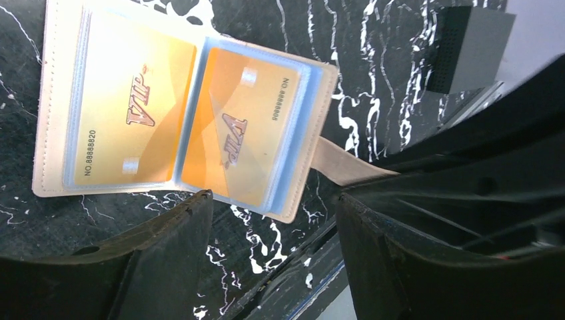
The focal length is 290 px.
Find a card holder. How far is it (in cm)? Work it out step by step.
Position in the image: (50, 133)
Edge pixels: (40, 94), (322, 124)
Size in the image = sqrt((322 - 40)^2 + (124 - 94)^2) = 284 px
Real size: about 14.1 cm
Distance from the camera = focal length * real size / size in the image = 290 * 14.1 / 284 = 14.4 cm
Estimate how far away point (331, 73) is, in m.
0.163
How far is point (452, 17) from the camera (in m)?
0.338
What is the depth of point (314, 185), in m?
0.294
